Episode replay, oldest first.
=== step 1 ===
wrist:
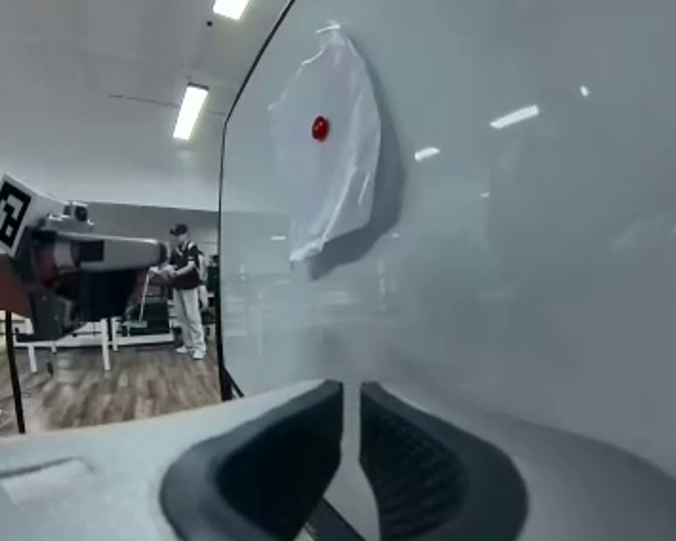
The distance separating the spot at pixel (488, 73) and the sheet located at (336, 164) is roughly 18.6 centimetres.
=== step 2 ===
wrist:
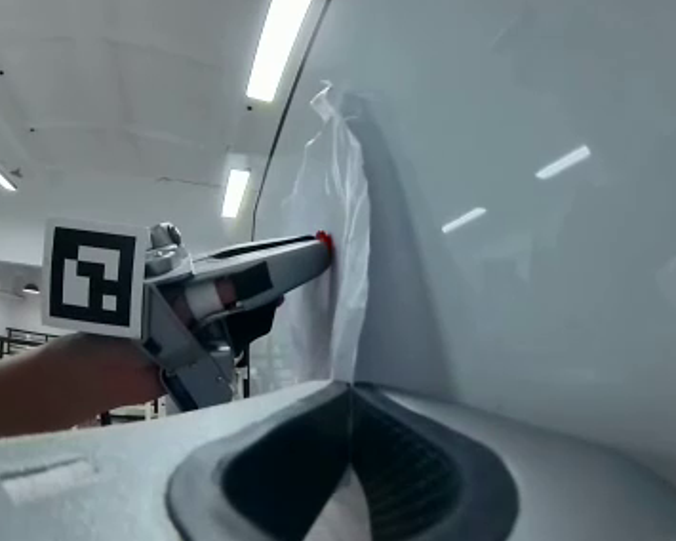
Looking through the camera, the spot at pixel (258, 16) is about 193.9 centimetres away.
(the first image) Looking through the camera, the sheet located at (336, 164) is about 30.6 centimetres away.
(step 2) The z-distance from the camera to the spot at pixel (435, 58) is 11.2 centimetres.
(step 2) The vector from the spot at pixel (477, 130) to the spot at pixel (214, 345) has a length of 21.4 centimetres.
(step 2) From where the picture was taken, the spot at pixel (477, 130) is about 9.2 centimetres away.
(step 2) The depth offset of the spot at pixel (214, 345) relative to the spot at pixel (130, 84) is -224.1 centimetres.
